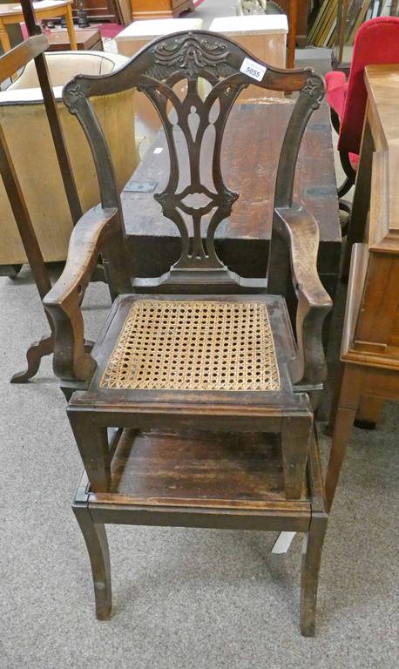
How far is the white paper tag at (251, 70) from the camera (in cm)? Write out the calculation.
Edges: (241, 64), (264, 75)
Physical size ~ 4.5 cm
Size in the image = sqrt((264 - 241)**2 + (75 - 64)**2) = 25 px
Focal length ~ 500 px
Depth = focal length * physical size / size in the image = 500 * 4.5 / 25 = 90.0 cm
